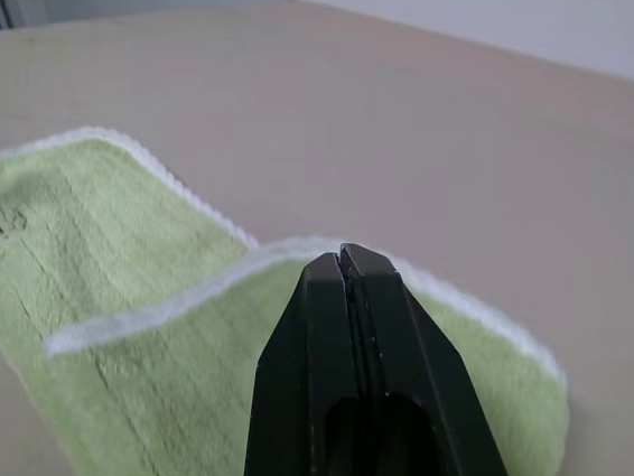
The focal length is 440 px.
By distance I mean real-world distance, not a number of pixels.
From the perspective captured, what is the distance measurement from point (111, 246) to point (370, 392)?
0.644 ft

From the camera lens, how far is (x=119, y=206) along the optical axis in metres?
0.25

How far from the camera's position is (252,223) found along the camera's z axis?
257 millimetres

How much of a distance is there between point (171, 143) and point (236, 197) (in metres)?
0.09

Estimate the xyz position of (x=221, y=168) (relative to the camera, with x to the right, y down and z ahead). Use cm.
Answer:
(-6.6, -4.8, 30.5)

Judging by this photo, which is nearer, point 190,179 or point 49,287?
point 49,287

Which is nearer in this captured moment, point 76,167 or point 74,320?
point 74,320

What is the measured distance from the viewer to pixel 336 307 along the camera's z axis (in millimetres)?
71

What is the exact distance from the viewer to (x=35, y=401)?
15.7 centimetres

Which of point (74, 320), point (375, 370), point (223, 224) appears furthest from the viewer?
point (223, 224)

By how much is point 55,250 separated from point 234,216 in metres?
0.10

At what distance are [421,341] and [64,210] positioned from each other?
0.783ft

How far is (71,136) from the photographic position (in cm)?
32.2

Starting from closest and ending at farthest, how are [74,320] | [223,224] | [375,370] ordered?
1. [375,370]
2. [74,320]
3. [223,224]

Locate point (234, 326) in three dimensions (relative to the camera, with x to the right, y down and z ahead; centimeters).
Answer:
(-3.4, 3.6, 17.9)

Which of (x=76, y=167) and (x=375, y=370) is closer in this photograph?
(x=375, y=370)

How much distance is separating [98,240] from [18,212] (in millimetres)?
57

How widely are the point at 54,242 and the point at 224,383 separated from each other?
5.11 inches

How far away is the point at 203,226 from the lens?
0.25 meters

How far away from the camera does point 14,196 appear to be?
0.25 m

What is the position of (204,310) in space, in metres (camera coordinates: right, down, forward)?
(-0.048, 0.031, 0.186)

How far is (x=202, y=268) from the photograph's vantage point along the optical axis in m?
0.21

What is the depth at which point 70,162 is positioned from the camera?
0.935 feet
